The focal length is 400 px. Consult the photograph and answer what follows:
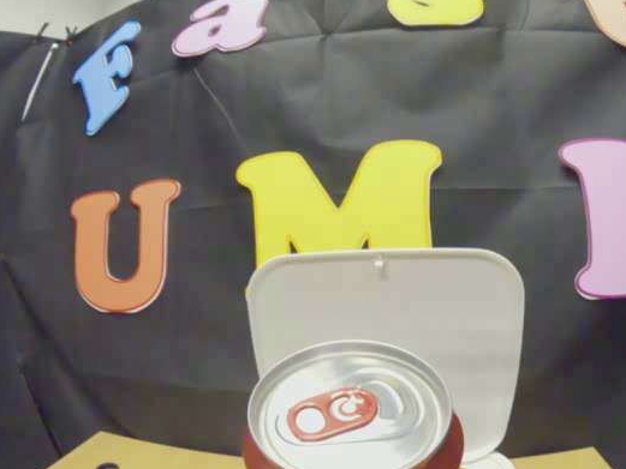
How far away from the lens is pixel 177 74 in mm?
751

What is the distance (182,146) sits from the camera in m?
0.73

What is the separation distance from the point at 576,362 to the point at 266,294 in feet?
1.82

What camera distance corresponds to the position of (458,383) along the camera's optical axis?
239 millimetres

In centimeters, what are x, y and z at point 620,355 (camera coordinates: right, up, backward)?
(52.2, -21.0, -47.1)

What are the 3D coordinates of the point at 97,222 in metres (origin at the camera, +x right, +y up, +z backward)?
(-0.472, 0.052, -0.755)

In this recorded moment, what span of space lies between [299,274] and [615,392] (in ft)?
2.11

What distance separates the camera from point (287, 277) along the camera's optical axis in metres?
0.26

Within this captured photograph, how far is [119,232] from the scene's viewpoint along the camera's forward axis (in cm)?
74.5

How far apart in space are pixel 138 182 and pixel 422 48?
62.0 centimetres

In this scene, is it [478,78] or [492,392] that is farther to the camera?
[478,78]

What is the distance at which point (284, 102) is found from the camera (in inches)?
26.65

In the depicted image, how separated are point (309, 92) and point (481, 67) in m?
0.31

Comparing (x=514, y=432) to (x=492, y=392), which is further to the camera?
(x=514, y=432)

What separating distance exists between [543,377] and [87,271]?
0.94 m

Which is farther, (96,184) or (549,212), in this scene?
(96,184)

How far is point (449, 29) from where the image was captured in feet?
1.98

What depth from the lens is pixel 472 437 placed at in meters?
0.24

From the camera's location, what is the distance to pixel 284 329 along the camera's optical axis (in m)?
0.27

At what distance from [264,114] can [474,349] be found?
1.975 ft

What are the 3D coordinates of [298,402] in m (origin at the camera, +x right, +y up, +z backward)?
(-0.005, -0.052, -0.097)

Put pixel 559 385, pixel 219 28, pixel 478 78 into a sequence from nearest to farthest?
pixel 559 385, pixel 478 78, pixel 219 28

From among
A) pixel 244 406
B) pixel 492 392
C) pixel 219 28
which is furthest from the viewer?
pixel 219 28
